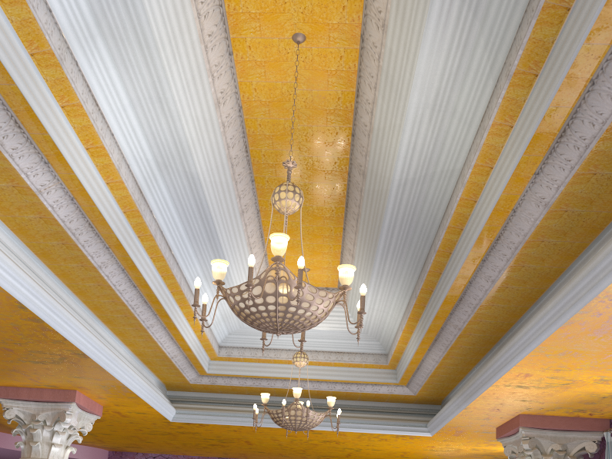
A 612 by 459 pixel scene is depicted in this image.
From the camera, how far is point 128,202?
17.6 ft

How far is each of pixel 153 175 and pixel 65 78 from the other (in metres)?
1.50

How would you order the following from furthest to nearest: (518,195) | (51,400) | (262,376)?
(262,376) → (51,400) → (518,195)

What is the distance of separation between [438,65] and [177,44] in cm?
160

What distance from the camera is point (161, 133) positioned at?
16.9ft

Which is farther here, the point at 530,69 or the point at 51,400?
the point at 51,400

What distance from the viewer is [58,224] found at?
16.6 ft

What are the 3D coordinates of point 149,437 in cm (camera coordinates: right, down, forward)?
(-287, 371, 1154)

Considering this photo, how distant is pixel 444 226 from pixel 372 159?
0.80m

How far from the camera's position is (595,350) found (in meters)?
5.30

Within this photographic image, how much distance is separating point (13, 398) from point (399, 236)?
5.18 meters

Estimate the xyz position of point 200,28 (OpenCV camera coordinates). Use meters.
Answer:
(-0.68, -1.22, 4.66)

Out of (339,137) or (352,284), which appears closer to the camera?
(339,137)

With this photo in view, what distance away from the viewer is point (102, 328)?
735 cm

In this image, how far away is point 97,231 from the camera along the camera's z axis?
17.6ft

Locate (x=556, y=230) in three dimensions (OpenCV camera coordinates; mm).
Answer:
(1705, 27, 4759)

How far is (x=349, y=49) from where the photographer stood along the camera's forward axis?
5.07 m

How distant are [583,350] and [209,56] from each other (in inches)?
141

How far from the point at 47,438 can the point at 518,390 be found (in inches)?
225

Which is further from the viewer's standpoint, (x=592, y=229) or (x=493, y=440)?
(x=493, y=440)

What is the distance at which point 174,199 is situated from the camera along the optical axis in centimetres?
596

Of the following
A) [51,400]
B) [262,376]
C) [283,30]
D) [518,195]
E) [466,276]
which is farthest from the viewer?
[262,376]

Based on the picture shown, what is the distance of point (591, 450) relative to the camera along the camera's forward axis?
764cm
